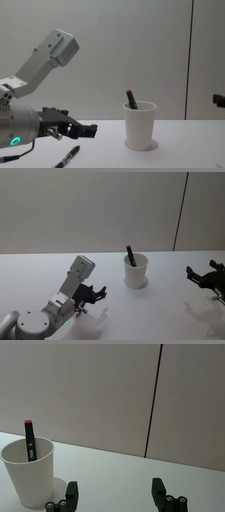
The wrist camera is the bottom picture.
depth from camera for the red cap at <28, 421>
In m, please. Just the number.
0.340
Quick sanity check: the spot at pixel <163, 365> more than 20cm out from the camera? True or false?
True
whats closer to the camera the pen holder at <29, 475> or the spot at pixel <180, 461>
pen holder at <29, 475>
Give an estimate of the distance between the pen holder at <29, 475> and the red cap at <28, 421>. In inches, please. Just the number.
4.1
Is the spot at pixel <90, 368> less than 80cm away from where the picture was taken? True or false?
True
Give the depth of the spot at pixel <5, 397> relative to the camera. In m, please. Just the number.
0.539
